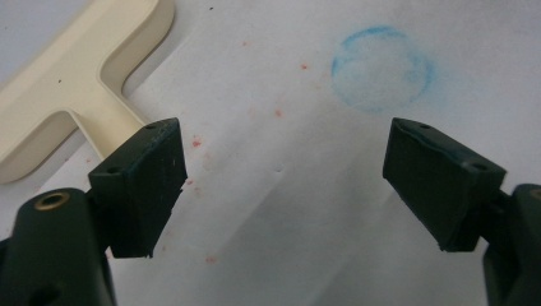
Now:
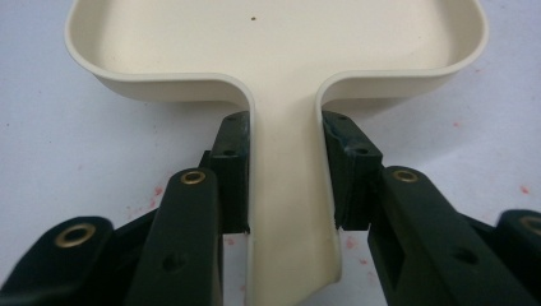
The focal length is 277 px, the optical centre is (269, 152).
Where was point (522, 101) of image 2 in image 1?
[295, 0]
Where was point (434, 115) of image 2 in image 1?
[230, 43]
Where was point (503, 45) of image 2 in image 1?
out of view
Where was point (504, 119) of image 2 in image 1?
[284, 20]
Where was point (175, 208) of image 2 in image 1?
on the gripper
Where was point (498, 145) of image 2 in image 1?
[282, 42]
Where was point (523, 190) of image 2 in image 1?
[307, 66]
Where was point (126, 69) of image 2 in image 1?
out of view
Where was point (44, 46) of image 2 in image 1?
out of view
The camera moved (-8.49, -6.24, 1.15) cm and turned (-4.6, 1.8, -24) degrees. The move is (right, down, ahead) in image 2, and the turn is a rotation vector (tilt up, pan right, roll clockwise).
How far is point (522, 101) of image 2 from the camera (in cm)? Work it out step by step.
In image 1: (295, 0)
Lens distortion: small
Corrected for the turn = (295, 0) rotated by (4.6, -1.8, 24) degrees = (354, -5)
Parallax in x = 354 - 522 = -168 px
Pixels from centre = 354 - 269 = 85 px
Depth = (focal length × move right - pixels from centre × move ahead) / parallax = (277 × (-8.49) - 85 × 1.15) / (-168) = (-2351.73 - 97.75) / (-168) = -2449.48 / (-168) = 14.6 cm
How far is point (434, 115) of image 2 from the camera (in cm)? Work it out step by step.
In image 1: (230, 43)
Lens distortion: small
Corrected for the turn = (230, 43) rotated by (4.6, -1.8, 24) degrees = (274, 8)
Parallax in x = 274 - 434 = -160 px
Pixels from centre = 274 - 269 = 5 px
Depth = (focal length × move right - pixels from centre × move ahead) / parallax = (277 × (-8.49) - 5 × 1.15) / (-160) = (-2351.73 - 5.75) / (-160) = -2357.48 / (-160) = 14.7 cm
